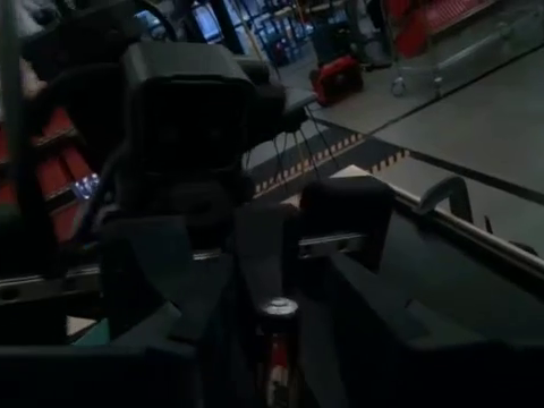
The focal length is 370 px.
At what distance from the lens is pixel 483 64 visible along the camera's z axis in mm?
3361

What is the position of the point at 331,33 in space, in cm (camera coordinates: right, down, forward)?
(65.6, -191.5, 420.1)

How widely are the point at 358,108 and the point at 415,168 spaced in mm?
1398

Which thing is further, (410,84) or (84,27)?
(410,84)

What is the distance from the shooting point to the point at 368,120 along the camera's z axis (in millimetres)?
3285

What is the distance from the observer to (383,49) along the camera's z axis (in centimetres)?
405.4

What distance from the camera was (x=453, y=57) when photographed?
3237 mm

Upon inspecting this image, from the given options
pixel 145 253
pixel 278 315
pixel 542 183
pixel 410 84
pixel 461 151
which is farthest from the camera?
pixel 410 84

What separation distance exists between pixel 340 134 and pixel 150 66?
3.29 m

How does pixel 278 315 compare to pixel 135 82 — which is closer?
pixel 278 315

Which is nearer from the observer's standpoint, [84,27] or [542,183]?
[84,27]

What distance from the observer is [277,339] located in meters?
0.10

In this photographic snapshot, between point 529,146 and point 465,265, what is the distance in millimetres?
2069

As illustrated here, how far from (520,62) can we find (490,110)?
2.803 feet

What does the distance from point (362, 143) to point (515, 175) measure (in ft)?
3.91

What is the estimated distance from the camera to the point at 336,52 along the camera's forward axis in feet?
14.11

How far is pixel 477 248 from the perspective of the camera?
1.728 feet

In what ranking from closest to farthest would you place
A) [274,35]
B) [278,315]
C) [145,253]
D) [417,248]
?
[278,315] → [145,253] → [417,248] → [274,35]

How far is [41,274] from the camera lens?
0.430ft

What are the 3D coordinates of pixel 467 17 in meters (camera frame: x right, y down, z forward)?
(1.613, -1.550, 3.194)

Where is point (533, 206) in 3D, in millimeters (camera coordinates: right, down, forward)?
(1187, 13, 1779)

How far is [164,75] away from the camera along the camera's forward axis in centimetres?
13.7

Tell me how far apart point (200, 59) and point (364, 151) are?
2.85 metres
